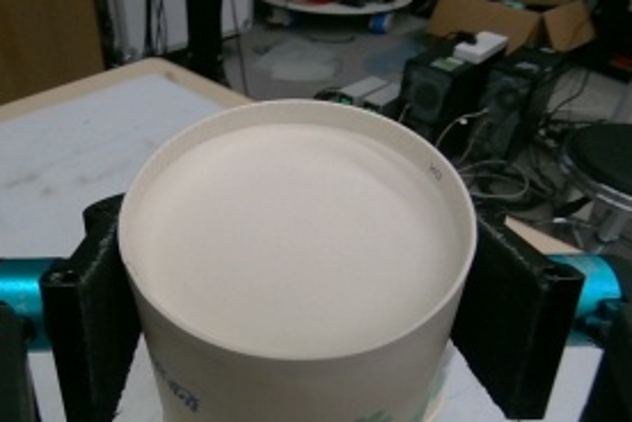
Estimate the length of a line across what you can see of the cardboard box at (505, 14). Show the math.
Actual size ≈ 71.9 cm
Endpoints: (438, 2), (593, 31)
Size in the image = √((593 − 438)² + (31 − 2)²) = 158 px
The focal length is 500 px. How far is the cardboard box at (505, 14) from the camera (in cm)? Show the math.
Depth = focal length × actual size ÷ size in the image = 500 × 71.9 ÷ 158 = 227.5 cm
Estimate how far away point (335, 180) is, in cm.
9.2
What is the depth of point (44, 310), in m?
0.075
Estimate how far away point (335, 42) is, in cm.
268.6
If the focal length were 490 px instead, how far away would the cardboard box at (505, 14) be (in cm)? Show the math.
Depth = focal length × actual size ÷ size in the image = 490 × 71.9 ÷ 158 = 223.0 cm
